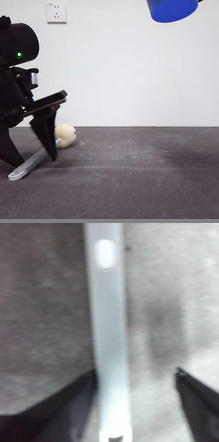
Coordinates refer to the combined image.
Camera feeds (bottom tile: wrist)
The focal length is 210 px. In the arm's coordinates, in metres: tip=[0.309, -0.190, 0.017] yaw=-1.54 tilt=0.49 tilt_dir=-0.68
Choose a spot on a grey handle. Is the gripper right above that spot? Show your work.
Grey handle: at (108, 337)
Where the gripper would land: (131, 371)
Error right in the image ≈ -0.019 m
Error up in the image ≈ 0.024 m
Image right, in the arm's axes = (cos(yaw), sin(yaw)) = (cos(-1.54), sin(-1.54)) = (0.031, -1.000)
Image up, in the arm's axes = (-sin(yaw), cos(yaw)) = (1.000, 0.031)
Move = error right × image right + error up × image up = -0.019 × (0.031, -1.000) + 0.024 × (1.000, 0.031) = (0.023, 0.020) m
New position = tip + move = (0.309, -0.190) + (0.023, 0.020) = (0.332, -0.170) m
Length of the move = √(0.023² + 0.020²) = 0.030 m
Lined up (within 0.02 m)? 0.030 ≥ 0.02, so no
